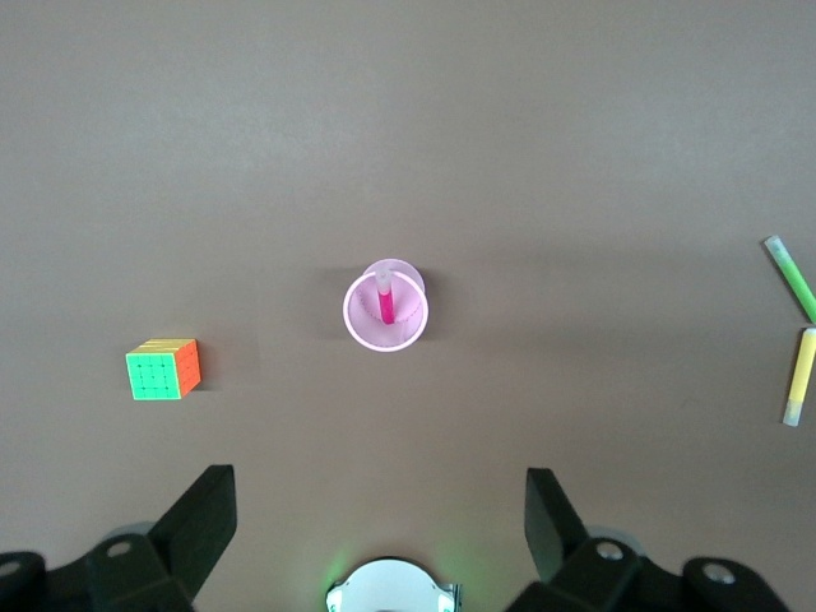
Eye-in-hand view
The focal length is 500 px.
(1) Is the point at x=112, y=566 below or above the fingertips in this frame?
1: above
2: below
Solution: 2
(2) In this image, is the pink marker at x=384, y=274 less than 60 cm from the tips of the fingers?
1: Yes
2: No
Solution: 1
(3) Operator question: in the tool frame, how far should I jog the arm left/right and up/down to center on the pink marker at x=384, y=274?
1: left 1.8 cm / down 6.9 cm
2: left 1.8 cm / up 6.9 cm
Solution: 2
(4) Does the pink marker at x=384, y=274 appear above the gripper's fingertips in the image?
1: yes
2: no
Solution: 1
